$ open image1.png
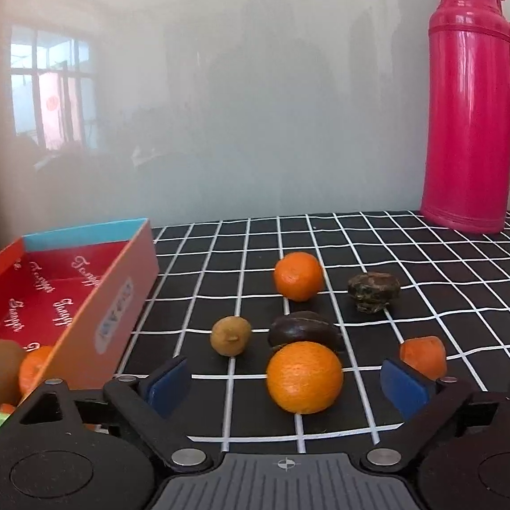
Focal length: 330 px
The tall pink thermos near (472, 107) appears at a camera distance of 33 centimeters.
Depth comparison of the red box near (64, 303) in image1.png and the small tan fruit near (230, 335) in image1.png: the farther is the red box.
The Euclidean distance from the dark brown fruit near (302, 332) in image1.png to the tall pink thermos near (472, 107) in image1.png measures 37 centimeters.
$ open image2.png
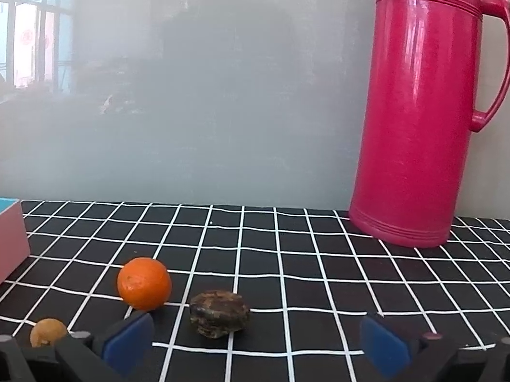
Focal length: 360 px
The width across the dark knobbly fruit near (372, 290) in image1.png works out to 4 centimeters.
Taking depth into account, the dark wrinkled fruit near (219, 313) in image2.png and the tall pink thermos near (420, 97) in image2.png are 29 centimeters apart.
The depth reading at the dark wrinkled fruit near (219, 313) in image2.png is 22 centimeters.
